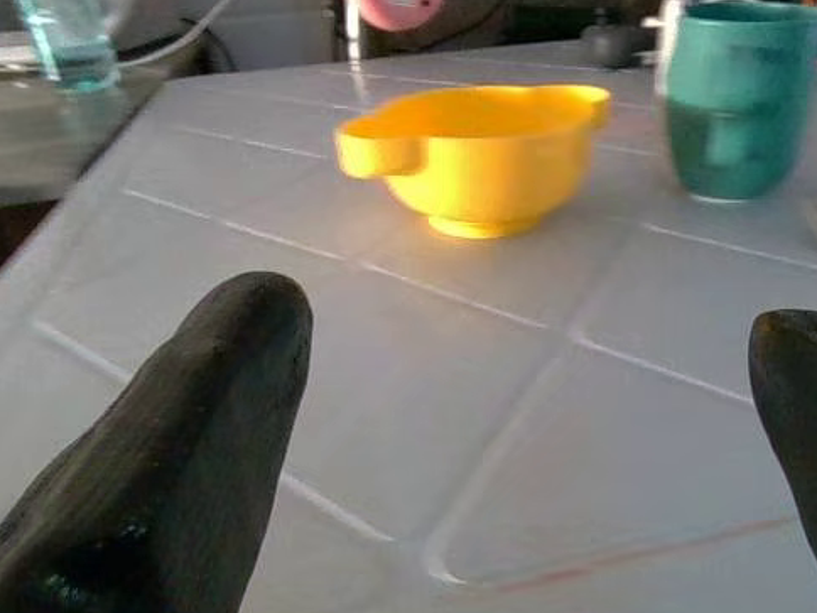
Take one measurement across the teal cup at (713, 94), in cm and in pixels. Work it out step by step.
True span: about 7.2 cm
Edges: (663, 85), (808, 111)
Apparent span = sqrt((808 - 663)^2 + (111 - 85)^2) = 147 px
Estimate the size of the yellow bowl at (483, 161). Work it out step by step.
True span: about 11.4 cm
Edges: (340, 165), (588, 159)
Apparent span = sqrt((588 - 340)^2 + (165 - 159)^2) = 248 px
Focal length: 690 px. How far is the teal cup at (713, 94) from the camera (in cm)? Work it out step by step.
Distance from the camera = focal length * true span / apparent span = 690 * 7.2 / 147 = 33.8 cm
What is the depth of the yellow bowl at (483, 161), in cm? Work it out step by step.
Distance from the camera = focal length * true span / apparent span = 690 * 11.4 / 248 = 31.7 cm
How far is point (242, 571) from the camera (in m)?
0.08
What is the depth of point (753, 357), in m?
0.10
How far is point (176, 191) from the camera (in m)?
0.42
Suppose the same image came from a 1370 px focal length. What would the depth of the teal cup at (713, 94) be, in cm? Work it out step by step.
Distance from the camera = focal length * true span / apparent span = 1370 * 7.2 / 147 = 67.1 cm
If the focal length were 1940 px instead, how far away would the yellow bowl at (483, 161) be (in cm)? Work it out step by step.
Distance from the camera = focal length * true span / apparent span = 1940 * 11.4 / 248 = 89.2 cm
